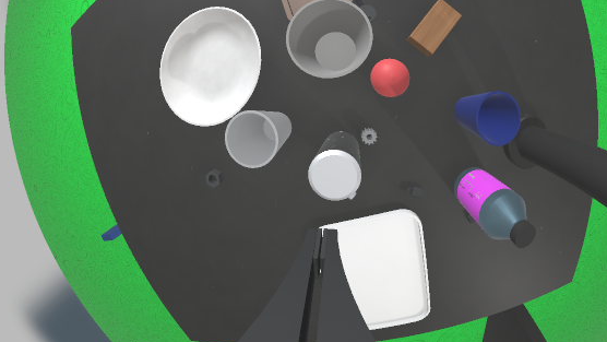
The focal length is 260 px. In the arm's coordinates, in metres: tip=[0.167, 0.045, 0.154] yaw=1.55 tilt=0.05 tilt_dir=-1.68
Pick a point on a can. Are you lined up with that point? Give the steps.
Can: pixel (336, 167)
Going straight down, the gripper lands at: (337, 173)
Offset right in the picture ≈ 0.000 m
Offset up in the picture ≈ 0.006 m
Picture right, in the arm's axes = (cos(yaw), sin(yaw)) = (cos(1.55), sin(1.55)) = (0.021, 1.000)
Picture up, in the arm's axes = (-sin(yaw), cos(yaw)) = (-1.000, 0.021)
Move = offset right × picture right + offset up × picture up = 0.000 × (0.021, 1.000) + 0.006 × (-1.000, 0.021) = (-0.006, 0.000) m
New position = tip + move = (0.167, 0.045) + (-0.006, 0.000) = (0.161, 0.045) m
Length of the move = √((-0.006)² + 0.000²) = 0.006 m
Lined up (within 0.02 m)? 0.006 < 0.02, so yes
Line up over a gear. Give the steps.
Gear: pixel (371, 139)
Going straight down, the gripper lands at: (337, 173)
Offset right in the picture ≈ 0.041 m
Offset up in the picture ≈ 0.015 m
Picture right, in the arm's axes = (cos(yaw), sin(yaw)) = (cos(1.55), sin(1.55)) = (0.021, 1.000)
Picture up, in the arm's axes = (-sin(yaw), cos(yaw)) = (-1.000, 0.021)
Move = offset right × picture right + offset up × picture up = 0.041 × (0.021, 1.000) + 0.015 × (-1.000, 0.021) = (-0.014, 0.041) m
New position = tip + move = (0.167, 0.045) + (-0.014, 0.041) = (0.153, 0.086) m
Length of the move = √((-0.014)² + 0.041²) = 0.043 m
Lined up before the move (within 0.02 m)? 0.043 ≥ 0.02, so no
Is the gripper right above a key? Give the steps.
Key: pixel (366, 8)
Going straight down, the gripper lands at: (337, 173)
Offset right in the picture ≈ 0.034 m
Offset up in the picture ≈ 0.204 m
Picture right, in the arm's axes = (cos(yaw), sin(yaw)) = (cos(1.55), sin(1.55)) = (0.021, 1.000)
Picture up, in the arm's axes = (-sin(yaw), cos(yaw)) = (-1.000, 0.021)
Move = offset right × picture right + offset up × picture up = 0.034 × (0.021, 1.000) + 0.204 × (-1.000, 0.021) = (-0.203, 0.038) m
New position = tip + move = (0.167, 0.045) + (-0.203, 0.038) = (-0.036, 0.083) m
Length of the move = √((-0.203)² + 0.038²) = 0.207 m
Lined up (within 0.02 m)? 0.207 ≥ 0.02, so no
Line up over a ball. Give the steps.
Ball: pixel (390, 78)
Going straight down, the gripper lands at: (337, 173)
Offset right in the picture ≈ 0.060 m
Offset up in the picture ≈ 0.097 m
Picture right, in the arm's axes = (cos(yaw), sin(yaw)) = (cos(1.55), sin(1.55)) = (0.021, 1.000)
Picture up, in the arm's axes = (-sin(yaw), cos(yaw)) = (-1.000, 0.021)
Move = offset right × picture right + offset up × picture up = 0.060 × (0.021, 1.000) + 0.097 × (-1.000, 0.021) = (-0.096, 0.062) m
New position = tip + move = (0.167, 0.045) + (-0.096, 0.062) = (0.071, 0.107) m
Length of the move = √((-0.096)² + 0.062²) = 0.114 m
Lined up before the move (within 0.02 m)? 0.114 ≥ 0.02, so no
